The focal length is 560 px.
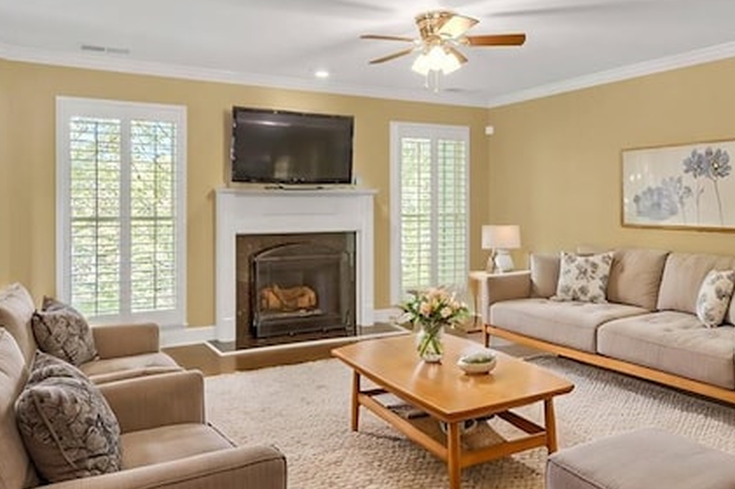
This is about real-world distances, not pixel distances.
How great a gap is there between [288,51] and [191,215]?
1.84 metres

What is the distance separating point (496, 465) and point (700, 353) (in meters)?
1.63

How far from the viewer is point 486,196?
7.21 metres

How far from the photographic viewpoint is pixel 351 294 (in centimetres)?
620

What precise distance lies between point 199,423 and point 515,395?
1551mm

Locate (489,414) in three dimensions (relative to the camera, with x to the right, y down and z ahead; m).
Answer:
(0.58, 0.82, 2.82)

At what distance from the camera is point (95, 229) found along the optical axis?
490 cm

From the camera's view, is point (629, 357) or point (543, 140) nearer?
point (629, 357)

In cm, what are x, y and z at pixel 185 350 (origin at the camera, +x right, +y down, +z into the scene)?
(-172, 99, 520)

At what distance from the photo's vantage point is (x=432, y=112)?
672 cm

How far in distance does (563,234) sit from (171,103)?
4.28 meters

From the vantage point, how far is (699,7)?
150 inches

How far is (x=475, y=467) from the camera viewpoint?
10.2 ft

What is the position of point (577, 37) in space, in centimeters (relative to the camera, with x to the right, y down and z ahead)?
(160, -161, 444)

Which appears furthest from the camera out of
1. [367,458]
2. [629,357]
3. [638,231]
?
[638,231]

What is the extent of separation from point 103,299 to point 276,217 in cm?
182

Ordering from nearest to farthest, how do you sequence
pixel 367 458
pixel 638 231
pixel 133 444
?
pixel 133 444 < pixel 367 458 < pixel 638 231

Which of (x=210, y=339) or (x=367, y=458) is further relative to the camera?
(x=210, y=339)

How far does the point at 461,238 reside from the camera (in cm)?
701

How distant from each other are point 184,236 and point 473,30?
10.4 feet

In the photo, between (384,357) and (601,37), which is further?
(601,37)

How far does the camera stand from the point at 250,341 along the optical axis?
557 centimetres

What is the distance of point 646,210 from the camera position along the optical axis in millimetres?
5388
